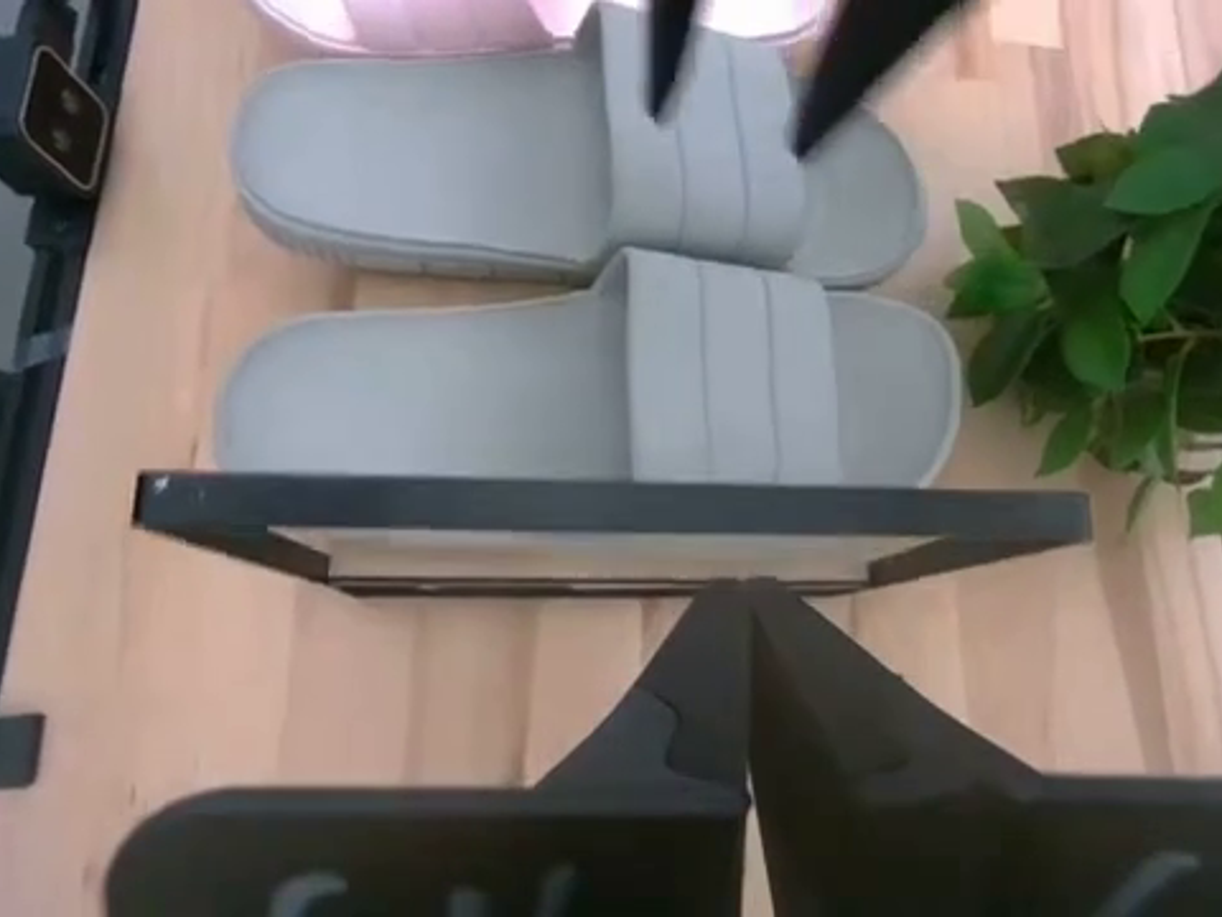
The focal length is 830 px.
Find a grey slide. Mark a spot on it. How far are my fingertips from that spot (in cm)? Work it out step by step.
Where the fingertips would meet: at (748, 606), depth: about 10.9 cm
Grey slide: at (490, 166), depth: about 30.5 cm
Ahead = object depth - fingertip depth = 30.5 - 10.9 = 19.6 cm
Right of the fingertips: about -7.7 cm
Down from the fingertips: about -13.0 cm
Total distance = sqrt(ahead^2 + right^2 + down^2) = sqrt(19.6^2 + (-7.7)^2 + (-13.0)^2) = 24.7 cm
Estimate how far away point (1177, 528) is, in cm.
37.5
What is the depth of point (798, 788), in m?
0.08
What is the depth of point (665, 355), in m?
0.26
